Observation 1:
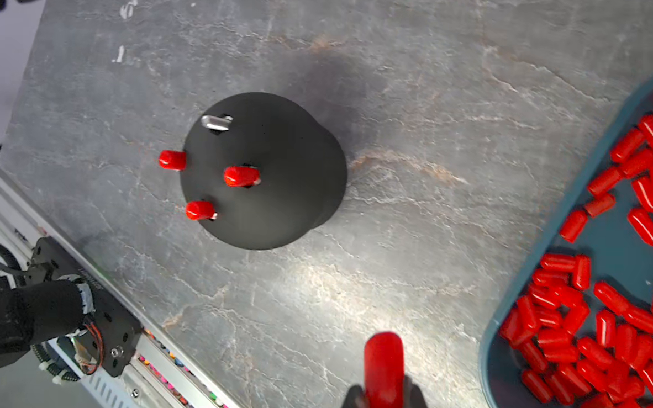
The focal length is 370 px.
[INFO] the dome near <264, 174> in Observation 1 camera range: 261 millimetres
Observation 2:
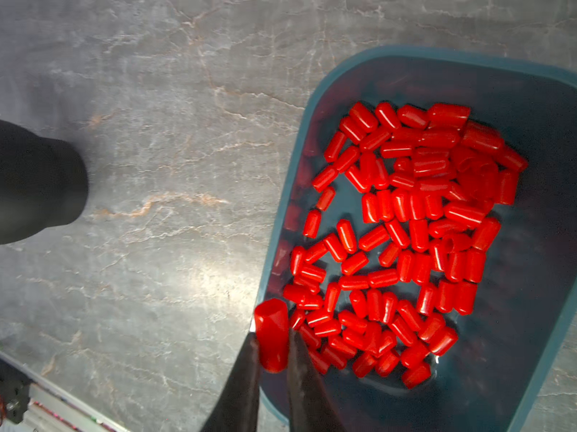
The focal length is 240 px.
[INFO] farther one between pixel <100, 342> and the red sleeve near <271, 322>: pixel <100, 342>
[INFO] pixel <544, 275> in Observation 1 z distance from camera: 256 millimetres
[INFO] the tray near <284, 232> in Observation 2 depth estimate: 170 millimetres
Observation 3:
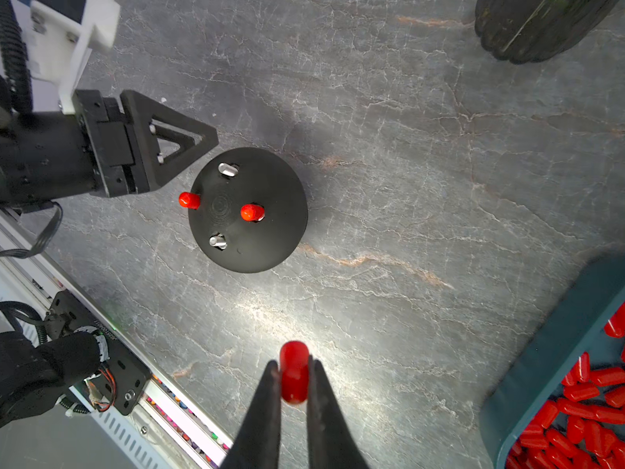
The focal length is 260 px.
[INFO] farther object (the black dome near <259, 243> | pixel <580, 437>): pixel <580, 437>
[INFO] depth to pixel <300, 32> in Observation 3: 320 millimetres
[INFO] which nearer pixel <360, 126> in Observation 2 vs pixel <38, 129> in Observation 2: pixel <360, 126> in Observation 2
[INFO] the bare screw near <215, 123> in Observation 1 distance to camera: 263 millimetres
